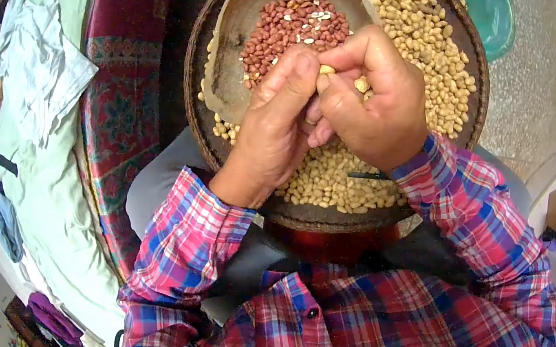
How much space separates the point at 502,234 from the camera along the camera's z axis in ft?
0.535

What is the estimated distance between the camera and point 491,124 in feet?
1.885

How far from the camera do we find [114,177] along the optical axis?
0.312 m

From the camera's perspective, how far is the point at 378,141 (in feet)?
0.516

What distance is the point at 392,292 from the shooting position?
241mm

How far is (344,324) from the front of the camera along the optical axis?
206 mm

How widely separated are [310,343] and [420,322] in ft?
0.354

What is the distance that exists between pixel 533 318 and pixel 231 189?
0.316 m

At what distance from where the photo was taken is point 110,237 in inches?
12.32

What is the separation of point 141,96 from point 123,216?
0.190 m

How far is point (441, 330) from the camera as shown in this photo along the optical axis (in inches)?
6.33

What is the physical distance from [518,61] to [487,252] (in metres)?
0.791

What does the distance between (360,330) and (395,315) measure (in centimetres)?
4.2

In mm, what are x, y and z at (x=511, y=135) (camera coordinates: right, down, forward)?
(788, -136, 568)

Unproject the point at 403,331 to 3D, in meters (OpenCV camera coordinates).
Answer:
(0.107, 0.145, 0.171)

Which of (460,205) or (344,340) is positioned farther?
(344,340)

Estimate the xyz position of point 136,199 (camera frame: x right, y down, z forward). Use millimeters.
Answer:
(-188, 33, 289)

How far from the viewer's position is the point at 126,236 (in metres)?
0.335

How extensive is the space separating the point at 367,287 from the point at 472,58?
0.382m
